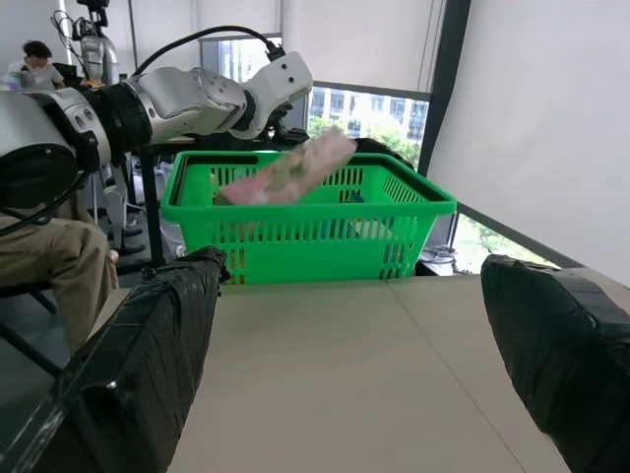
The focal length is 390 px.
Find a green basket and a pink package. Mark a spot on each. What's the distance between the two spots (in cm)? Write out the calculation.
Green basket: at (305, 232), depth ≈ 53.0 cm
Pink package: at (286, 170), depth ≈ 54.4 cm
Gap in the image plane ≈ 8.9 cm
Depth gap = 54.4 − 53.0 = 1.4 cm
Straight-line distance = √(gap in the image plane² + depth gap²) = √(8.9² + 1.4²) = 9.0 cm
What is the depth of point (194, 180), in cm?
71.5
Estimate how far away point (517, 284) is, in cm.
8.4
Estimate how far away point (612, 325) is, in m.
0.063
